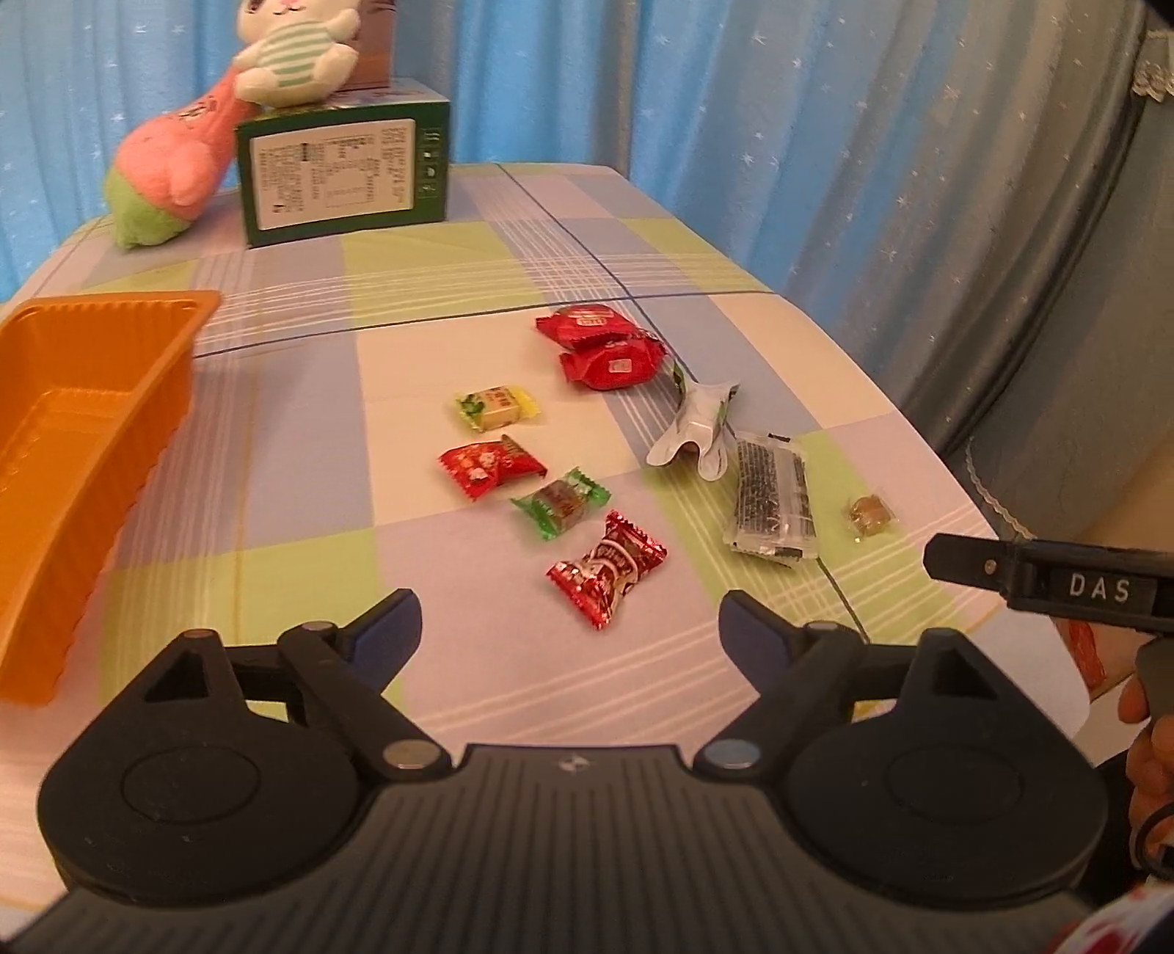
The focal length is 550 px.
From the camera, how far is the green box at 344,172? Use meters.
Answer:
About 0.423 meters
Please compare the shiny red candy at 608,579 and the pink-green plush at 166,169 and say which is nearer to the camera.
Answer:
The shiny red candy
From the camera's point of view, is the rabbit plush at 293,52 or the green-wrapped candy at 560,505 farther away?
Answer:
The rabbit plush
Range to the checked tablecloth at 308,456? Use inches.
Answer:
About 10.9 inches
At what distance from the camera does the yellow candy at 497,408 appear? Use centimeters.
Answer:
About 30.6 centimeters
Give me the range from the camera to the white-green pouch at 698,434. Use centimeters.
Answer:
About 29.6 centimeters
